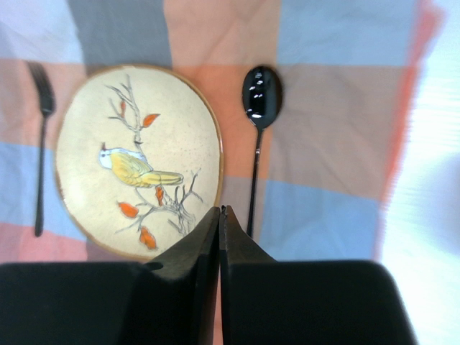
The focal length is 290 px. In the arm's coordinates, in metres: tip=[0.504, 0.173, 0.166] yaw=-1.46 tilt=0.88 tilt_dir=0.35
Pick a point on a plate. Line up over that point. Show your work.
Plate: at (139, 162)
Spot straight below the gripper: (263, 191)
Gap right in the picture ≈ -0.131 m
Gap up in the picture ≈ 0.031 m
Picture right, in the arm's axes = (cos(yaw), sin(yaw)) = (cos(-1.46), sin(-1.46)) = (0.111, -0.994)
Picture up, in the arm's axes = (-sin(yaw), cos(yaw)) = (0.994, 0.111)
Move = gap right × picture right + gap up × picture up = -0.131 × (0.111, -0.994) + 0.031 × (0.994, 0.111) = (0.016, 0.134) m
Goal = tip + move = (0.504, 0.173) + (0.016, 0.134) = (0.520, 0.307) m
Distance to move = √(0.016² + 0.134²) = 0.135 m
Already lined up (within 0.02 m)? 0.135 ≥ 0.02, so no
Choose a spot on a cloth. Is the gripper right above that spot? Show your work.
Cloth: at (346, 57)
Spot straight below the gripper: (263, 191)
Gap right in the picture ≈ 0.073 m
Gap up in the picture ≈ 0.113 m
Picture right, in the arm's axes = (cos(yaw), sin(yaw)) = (cos(-1.46), sin(-1.46)) = (0.111, -0.994)
Picture up, in the arm's axes = (-sin(yaw), cos(yaw)) = (0.994, 0.111)
Move = gap right × picture right + gap up × picture up = 0.073 × (0.111, -0.994) + 0.113 × (0.994, 0.111) = (0.120, -0.060) m
Goal = tip + move = (0.504, 0.173) + (0.120, -0.060) = (0.624, 0.113) m
Distance to move = √(0.120² + (-0.060)²) = 0.134 m
Lined up (within 0.02 m)? 0.134 ≥ 0.02, so no
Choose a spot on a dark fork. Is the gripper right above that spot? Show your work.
Dark fork: at (37, 71)
Spot straight below the gripper: (263, 191)
Gap right in the picture ≈ -0.254 m
Gap up in the picture ≈ 0.135 m
Picture right, in the arm's axes = (cos(yaw), sin(yaw)) = (cos(-1.46), sin(-1.46)) = (0.111, -0.994)
Picture up, in the arm's axes = (-sin(yaw), cos(yaw)) = (0.994, 0.111)
Move = gap right × picture right + gap up × picture up = -0.254 × (0.111, -0.994) + 0.135 × (0.994, 0.111) = (0.106, 0.267) m
Goal = tip + move = (0.504, 0.173) + (0.106, 0.267) = (0.610, 0.440) m
Distance to move = √(0.106² + 0.267²) = 0.287 m
Lined up (within 0.02 m)? 0.287 ≥ 0.02, so no
